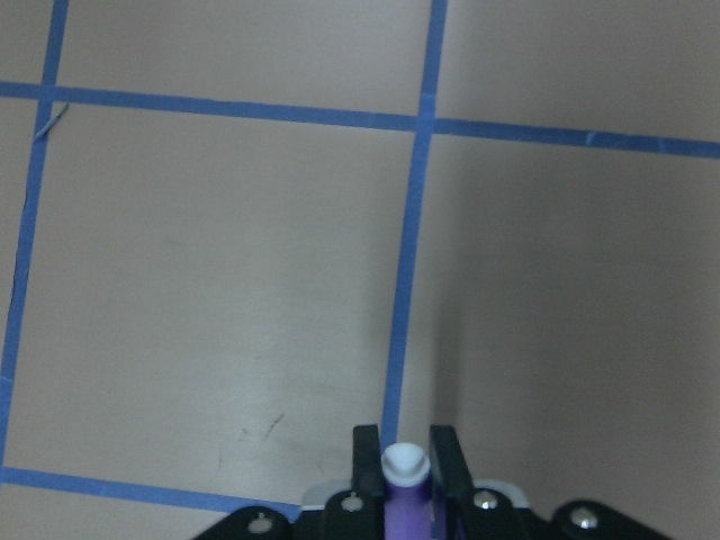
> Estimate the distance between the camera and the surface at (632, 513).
The depth is 30.5 centimetres.
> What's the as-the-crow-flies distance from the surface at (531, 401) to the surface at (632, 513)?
My estimate is 8.7 centimetres.
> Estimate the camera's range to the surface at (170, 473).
The depth is 32.0 centimetres.
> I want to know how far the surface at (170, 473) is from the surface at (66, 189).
Somewhere around 19.0 centimetres.
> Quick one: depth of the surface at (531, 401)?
I'd estimate 31.1 centimetres.
